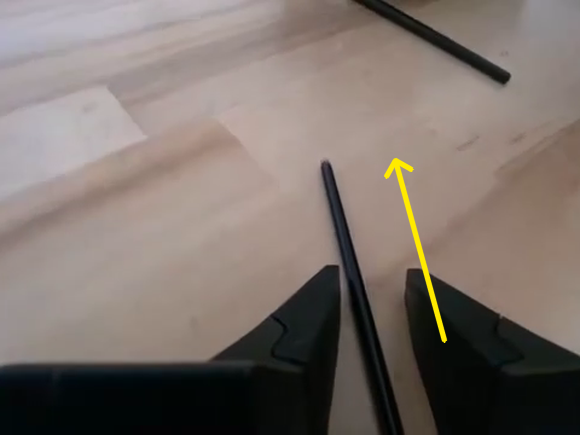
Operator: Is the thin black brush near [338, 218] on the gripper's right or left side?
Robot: left
